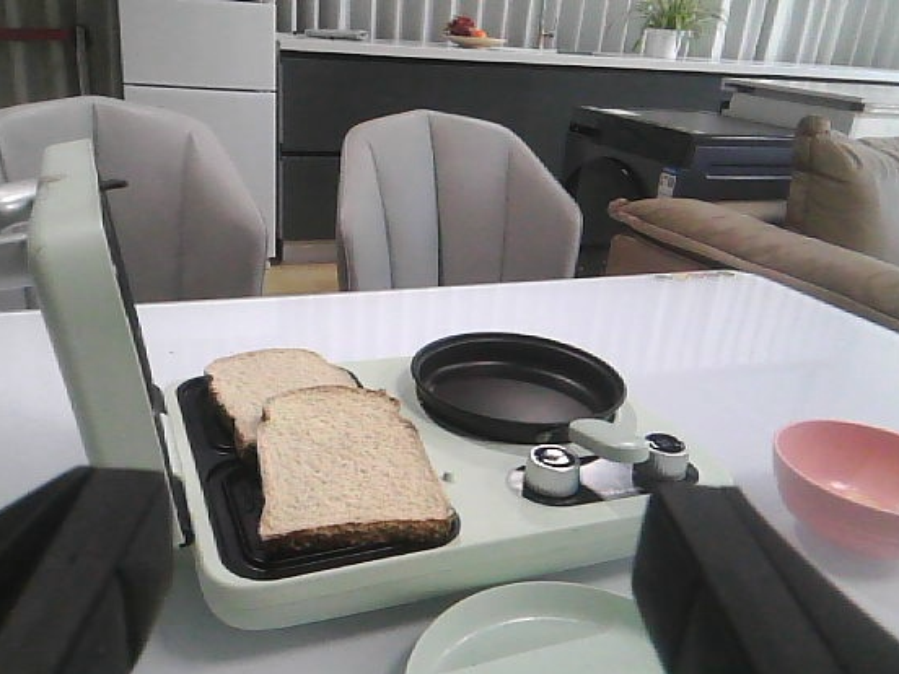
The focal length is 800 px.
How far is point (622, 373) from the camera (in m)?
0.828
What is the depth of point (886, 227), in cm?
190.3
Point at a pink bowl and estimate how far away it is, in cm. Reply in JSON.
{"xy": [855, 481], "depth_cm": 62.0}
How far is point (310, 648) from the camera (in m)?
0.445
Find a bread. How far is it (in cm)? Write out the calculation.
Location: (349, 479)
Edges: (261, 472), (428, 462)
Span in the image = √((428 - 261)² + (472 - 462)²) = 167 px
Real span ≈ 10.1 cm
Depth = focal length · real span / span in the image = 800 · 10.1 / 167 = 48.4 cm
